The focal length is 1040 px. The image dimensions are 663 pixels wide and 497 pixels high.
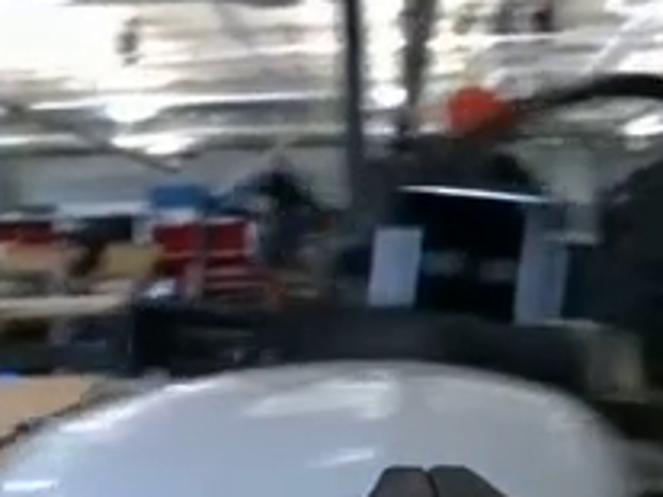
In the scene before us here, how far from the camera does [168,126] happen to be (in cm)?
607.2

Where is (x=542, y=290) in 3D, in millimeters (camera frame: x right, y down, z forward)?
(59, 12, 290)

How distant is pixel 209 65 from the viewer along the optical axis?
6.072 metres

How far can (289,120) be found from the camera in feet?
20.088

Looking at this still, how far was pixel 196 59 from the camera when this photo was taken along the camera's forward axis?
606.6 centimetres

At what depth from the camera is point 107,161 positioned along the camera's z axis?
5.972 metres

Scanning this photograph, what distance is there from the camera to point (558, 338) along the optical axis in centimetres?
27.9

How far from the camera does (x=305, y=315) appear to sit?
0.278 meters

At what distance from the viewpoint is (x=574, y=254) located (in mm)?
293

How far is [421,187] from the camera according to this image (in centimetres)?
29.5
